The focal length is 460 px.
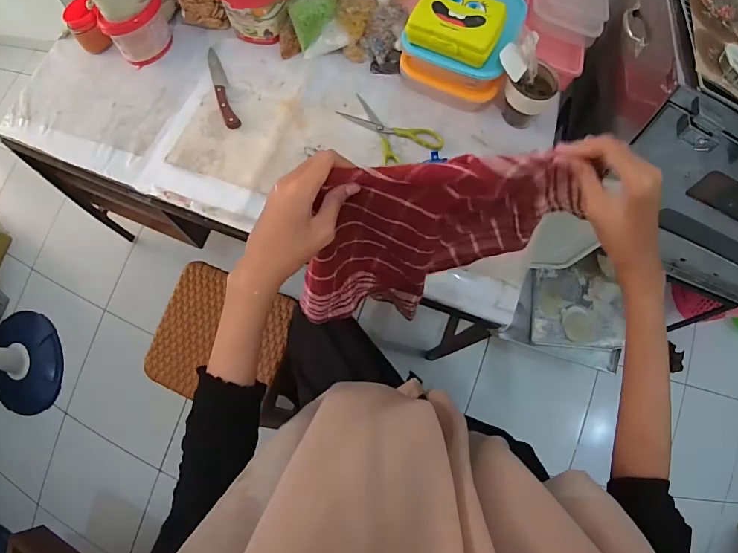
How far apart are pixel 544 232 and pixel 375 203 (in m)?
0.320

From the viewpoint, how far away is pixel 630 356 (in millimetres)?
347

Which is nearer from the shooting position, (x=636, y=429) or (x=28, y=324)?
(x=636, y=429)

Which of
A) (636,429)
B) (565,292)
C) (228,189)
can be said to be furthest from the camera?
(565,292)

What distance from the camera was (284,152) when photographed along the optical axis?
0.700m

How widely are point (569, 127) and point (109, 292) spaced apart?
1447 millimetres

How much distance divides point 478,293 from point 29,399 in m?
1.517

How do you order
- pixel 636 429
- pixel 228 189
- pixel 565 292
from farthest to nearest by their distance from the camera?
1. pixel 565 292
2. pixel 228 189
3. pixel 636 429

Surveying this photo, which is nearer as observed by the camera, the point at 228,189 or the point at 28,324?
the point at 228,189

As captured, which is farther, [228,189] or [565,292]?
[565,292]

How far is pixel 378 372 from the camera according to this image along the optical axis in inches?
23.62

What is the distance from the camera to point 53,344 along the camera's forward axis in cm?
129.0

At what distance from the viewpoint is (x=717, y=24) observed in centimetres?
41.5

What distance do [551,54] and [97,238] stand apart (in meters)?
1.501

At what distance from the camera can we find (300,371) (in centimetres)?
68.1

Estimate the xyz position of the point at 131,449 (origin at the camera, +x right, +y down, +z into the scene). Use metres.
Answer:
(-0.719, 0.561, 1.216)

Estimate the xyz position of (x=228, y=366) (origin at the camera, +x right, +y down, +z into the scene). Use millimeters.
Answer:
(-117, 78, 371)

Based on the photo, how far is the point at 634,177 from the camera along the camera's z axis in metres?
0.290

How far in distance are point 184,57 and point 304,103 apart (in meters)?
0.276

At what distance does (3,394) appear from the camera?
1241 millimetres

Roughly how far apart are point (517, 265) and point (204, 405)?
47.1 cm

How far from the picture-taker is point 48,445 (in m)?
1.213

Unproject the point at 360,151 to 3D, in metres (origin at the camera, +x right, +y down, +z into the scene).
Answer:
(-0.012, -0.195, 0.700)
